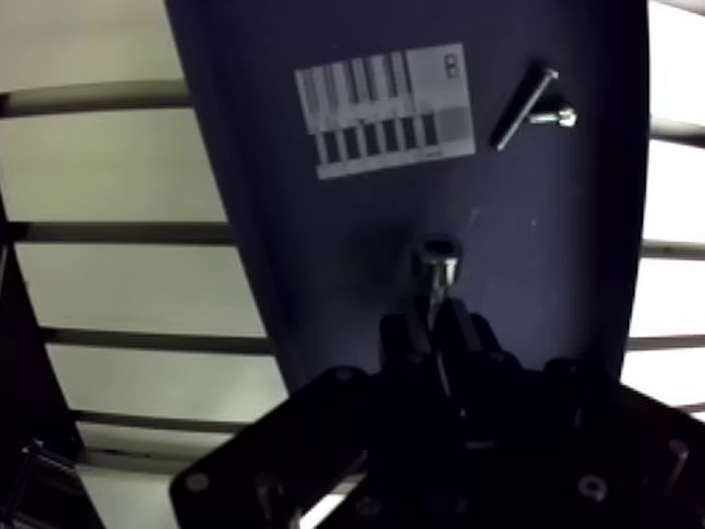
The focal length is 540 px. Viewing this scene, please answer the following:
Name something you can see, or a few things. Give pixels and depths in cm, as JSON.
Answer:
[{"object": "dark tray", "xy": [263, 211], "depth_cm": 17.2}, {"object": "white barred label", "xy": [383, 111], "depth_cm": 15.8}]

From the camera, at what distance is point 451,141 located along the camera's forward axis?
0.164 metres

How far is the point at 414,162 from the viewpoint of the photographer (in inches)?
6.58

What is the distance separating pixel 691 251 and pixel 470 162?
0.121m

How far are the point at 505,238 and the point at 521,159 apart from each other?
0.029m

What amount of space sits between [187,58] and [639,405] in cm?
14.0

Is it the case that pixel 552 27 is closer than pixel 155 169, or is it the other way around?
pixel 552 27

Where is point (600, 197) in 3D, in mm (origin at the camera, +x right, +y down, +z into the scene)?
(87, -23, 174)

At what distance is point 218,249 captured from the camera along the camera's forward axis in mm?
188

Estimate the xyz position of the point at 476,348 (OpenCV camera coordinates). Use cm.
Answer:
(3.5, 2.3, 14.7)

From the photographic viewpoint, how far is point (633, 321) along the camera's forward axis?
0.216 m

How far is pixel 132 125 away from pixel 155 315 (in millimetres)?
76

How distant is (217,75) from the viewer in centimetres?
14.8

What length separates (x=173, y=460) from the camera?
0.244 m

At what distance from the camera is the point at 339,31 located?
14.5cm

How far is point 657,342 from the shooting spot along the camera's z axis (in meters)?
0.229

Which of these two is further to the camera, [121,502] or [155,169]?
[121,502]
